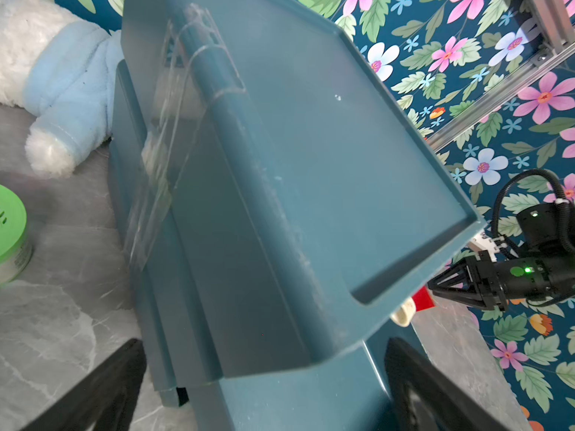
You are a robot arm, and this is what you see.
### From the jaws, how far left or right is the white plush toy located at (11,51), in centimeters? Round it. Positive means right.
-23

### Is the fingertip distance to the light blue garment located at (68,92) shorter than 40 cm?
Yes.

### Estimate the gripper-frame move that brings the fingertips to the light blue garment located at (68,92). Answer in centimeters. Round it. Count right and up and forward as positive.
-19, 8, 19

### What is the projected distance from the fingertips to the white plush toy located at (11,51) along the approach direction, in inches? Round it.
8

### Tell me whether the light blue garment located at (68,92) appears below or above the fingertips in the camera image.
Above.

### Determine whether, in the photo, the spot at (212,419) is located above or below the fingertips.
Below.

